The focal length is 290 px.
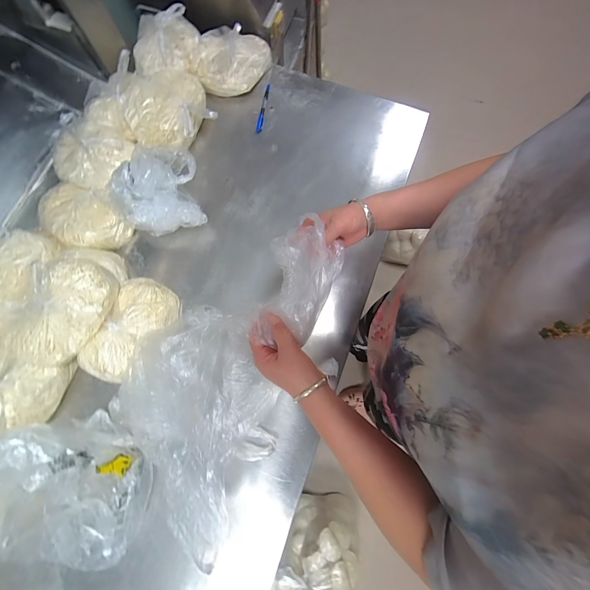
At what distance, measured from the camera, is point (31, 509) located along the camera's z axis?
1.616 feet

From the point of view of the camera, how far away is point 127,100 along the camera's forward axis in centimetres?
65.5

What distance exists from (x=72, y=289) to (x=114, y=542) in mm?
432

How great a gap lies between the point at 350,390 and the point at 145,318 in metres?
0.960

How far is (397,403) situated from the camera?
0.256 metres

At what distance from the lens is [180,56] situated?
0.703 metres

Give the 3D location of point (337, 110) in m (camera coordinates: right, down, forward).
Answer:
(0.106, -0.464, 0.724)

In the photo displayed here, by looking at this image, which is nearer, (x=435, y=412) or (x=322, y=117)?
(x=435, y=412)

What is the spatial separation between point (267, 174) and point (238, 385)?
1.579ft

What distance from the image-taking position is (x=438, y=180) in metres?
0.407

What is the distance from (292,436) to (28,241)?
620mm

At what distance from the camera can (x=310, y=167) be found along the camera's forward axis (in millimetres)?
700

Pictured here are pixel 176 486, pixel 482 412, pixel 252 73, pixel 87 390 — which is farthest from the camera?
pixel 252 73

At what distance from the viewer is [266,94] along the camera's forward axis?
739mm

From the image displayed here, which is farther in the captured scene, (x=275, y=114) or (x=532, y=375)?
(x=275, y=114)

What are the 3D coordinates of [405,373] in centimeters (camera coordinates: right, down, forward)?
(9.7, 6.8, 25.9)

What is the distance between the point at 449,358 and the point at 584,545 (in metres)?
0.123

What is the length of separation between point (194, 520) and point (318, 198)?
651mm

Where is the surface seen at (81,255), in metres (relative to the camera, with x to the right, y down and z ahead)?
(-0.419, -0.078, 0.575)

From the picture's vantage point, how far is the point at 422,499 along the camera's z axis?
1.000ft

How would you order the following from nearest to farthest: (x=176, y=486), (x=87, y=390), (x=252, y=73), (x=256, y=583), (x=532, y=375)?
1. (x=532, y=375)
2. (x=176, y=486)
3. (x=256, y=583)
4. (x=87, y=390)
5. (x=252, y=73)

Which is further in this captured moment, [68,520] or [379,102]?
[379,102]

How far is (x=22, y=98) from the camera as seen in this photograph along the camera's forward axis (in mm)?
682
